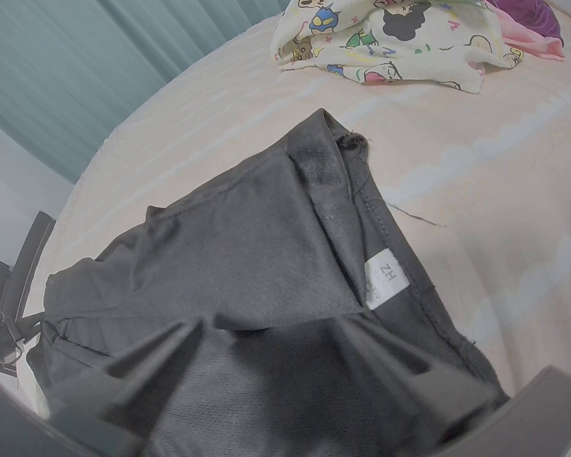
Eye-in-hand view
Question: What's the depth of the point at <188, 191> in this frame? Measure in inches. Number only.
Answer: 7.3

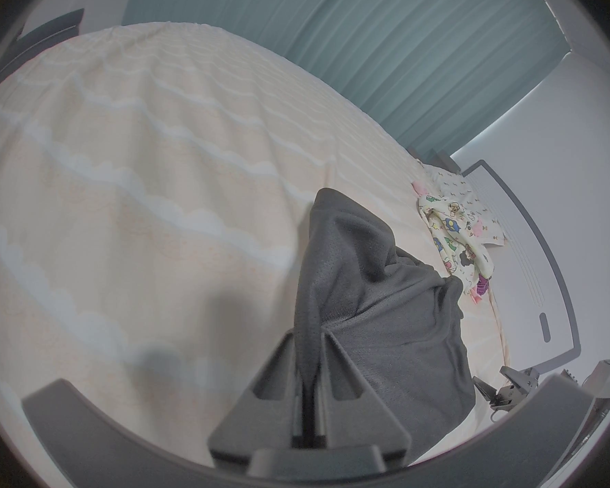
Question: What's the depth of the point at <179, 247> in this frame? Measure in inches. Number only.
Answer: 3.5

